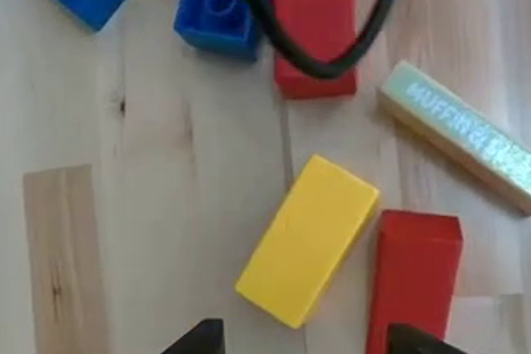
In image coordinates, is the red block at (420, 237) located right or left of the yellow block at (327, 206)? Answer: Right.
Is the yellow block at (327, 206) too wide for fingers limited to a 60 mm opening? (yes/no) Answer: No.
